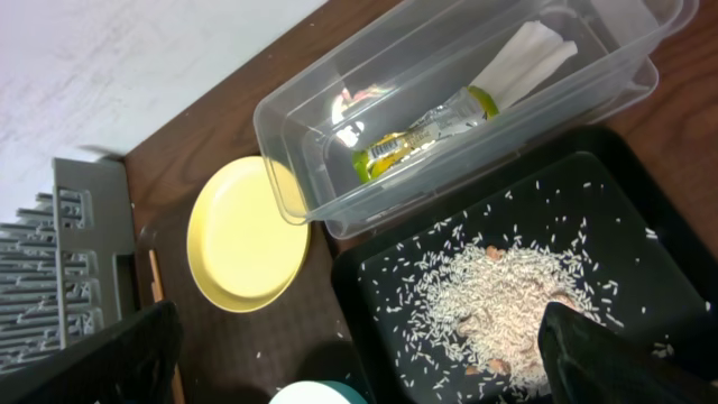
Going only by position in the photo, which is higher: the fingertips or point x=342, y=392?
The fingertips.

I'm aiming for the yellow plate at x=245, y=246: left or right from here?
Left.

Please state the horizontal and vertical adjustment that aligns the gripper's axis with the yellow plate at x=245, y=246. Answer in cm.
Left 14 cm / down 17 cm.

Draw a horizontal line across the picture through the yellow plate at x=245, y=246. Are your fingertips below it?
Yes.

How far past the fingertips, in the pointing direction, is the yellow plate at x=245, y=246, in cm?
31 cm.

